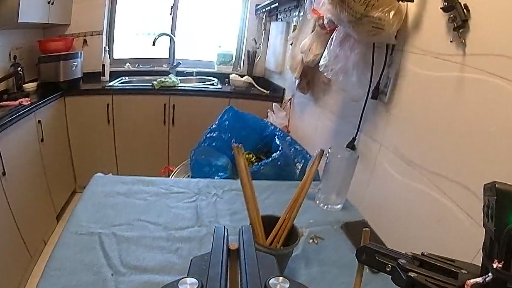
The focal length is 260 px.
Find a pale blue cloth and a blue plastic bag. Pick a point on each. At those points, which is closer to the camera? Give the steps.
Pale blue cloth: at (132, 235), depth ≈ 45.4 cm
Blue plastic bag: at (287, 161), depth ≈ 80.3 cm
Compare the depths: 45.4 < 80.3
Answer: pale blue cloth
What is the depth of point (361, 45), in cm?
69.0
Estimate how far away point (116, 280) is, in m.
0.354
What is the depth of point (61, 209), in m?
1.393
